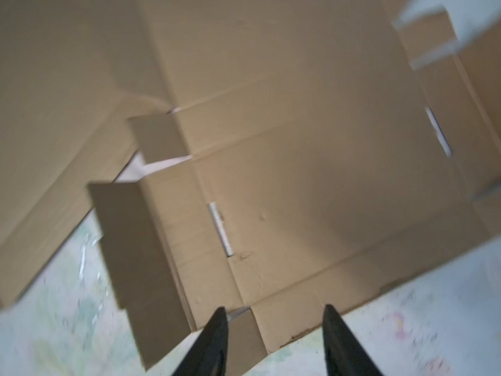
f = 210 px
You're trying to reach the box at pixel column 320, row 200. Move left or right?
Right.
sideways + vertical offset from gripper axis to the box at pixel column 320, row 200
Right by 2.2 in and down by 0.9 in.
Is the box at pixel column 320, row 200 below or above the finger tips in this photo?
Above.
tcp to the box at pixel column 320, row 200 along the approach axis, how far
5.8 in.
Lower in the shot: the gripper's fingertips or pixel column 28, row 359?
Pixel column 28, row 359.
